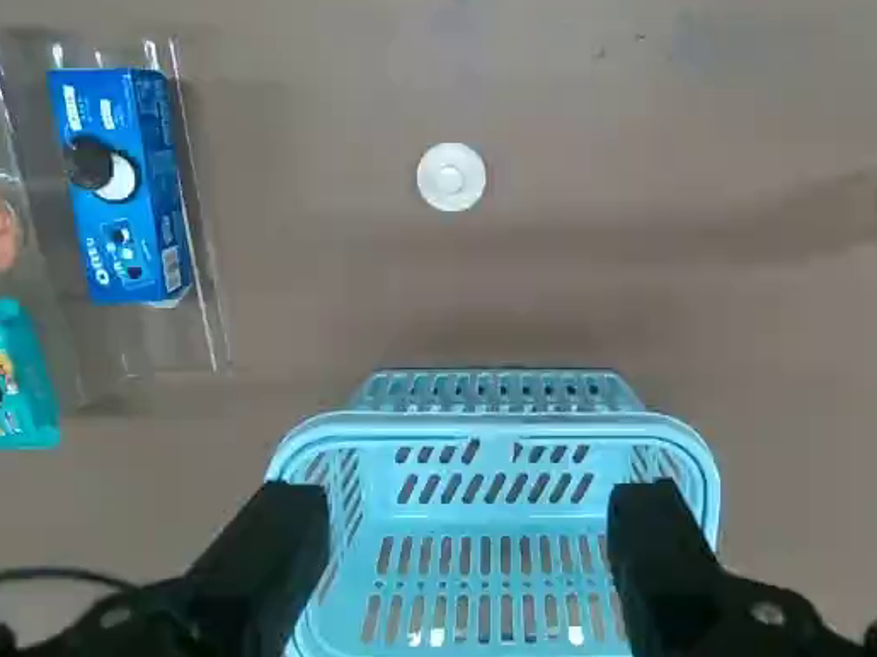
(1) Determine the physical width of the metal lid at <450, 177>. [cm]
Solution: Best guess: 6.0 cm.
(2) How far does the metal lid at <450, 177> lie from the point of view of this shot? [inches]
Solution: Maybe 22.3 in.
